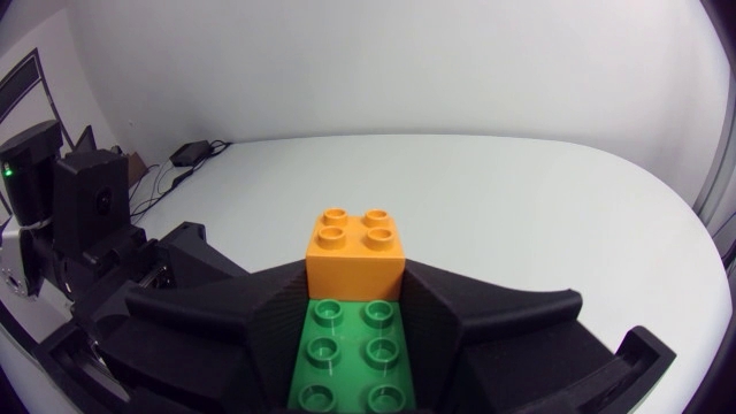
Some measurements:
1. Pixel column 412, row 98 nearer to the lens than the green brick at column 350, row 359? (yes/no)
No
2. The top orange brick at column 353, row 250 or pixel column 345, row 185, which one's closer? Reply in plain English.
Out of pixel column 345, row 185 and the top orange brick at column 353, row 250, closest to the camera is the top orange brick at column 353, row 250.
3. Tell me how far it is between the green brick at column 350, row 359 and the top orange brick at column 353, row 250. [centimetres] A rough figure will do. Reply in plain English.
The distance separating the green brick at column 350, row 359 and the top orange brick at column 353, row 250 is roughly 4 cm.
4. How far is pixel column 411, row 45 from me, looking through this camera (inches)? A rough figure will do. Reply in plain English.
In this image, the depth of pixel column 411, row 45 is roughly 20 in.
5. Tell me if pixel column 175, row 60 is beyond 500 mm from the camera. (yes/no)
Yes
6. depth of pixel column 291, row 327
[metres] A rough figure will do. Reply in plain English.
The distance from the camera to pixel column 291, row 327 is 0.07 m.
